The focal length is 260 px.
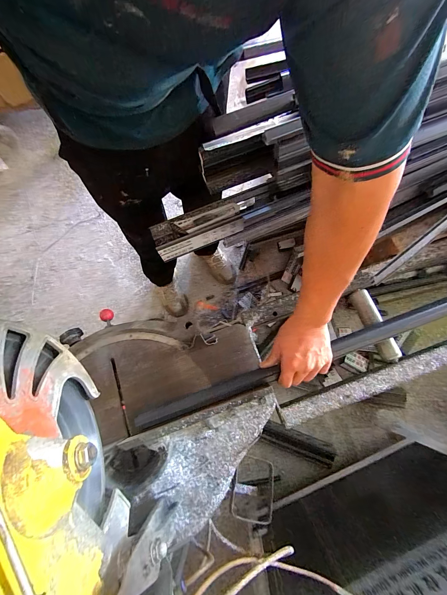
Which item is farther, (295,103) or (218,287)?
(218,287)

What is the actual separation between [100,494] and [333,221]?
456 millimetres

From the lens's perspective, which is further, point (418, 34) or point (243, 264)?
point (243, 264)

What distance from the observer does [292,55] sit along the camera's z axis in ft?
0.673

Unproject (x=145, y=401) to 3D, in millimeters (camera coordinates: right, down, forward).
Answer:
(-153, 206, 508)

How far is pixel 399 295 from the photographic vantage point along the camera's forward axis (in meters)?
1.090

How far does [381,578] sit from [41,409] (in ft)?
2.331

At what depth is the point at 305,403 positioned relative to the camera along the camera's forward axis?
1.606ft

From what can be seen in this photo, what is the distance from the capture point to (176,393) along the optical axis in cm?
50.5

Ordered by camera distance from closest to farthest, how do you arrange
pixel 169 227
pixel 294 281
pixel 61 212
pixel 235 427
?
pixel 235 427
pixel 169 227
pixel 294 281
pixel 61 212

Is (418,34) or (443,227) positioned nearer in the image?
(418,34)

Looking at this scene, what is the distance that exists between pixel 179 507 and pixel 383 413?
1032mm

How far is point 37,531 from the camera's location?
0.696 ft

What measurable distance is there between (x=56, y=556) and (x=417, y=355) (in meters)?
0.613

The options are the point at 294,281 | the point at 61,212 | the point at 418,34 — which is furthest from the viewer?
the point at 61,212

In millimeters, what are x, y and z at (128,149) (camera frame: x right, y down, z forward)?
(-197, -307, 534)

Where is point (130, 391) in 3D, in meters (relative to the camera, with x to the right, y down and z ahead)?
(-0.186, 0.190, 0.516)

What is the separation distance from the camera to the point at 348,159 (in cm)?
22.5

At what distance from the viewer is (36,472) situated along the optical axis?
21.8cm

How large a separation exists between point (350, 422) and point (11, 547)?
1147 mm

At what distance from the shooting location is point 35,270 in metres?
1.320

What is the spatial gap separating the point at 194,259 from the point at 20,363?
103.9 cm

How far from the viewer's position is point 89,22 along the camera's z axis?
0.227 m
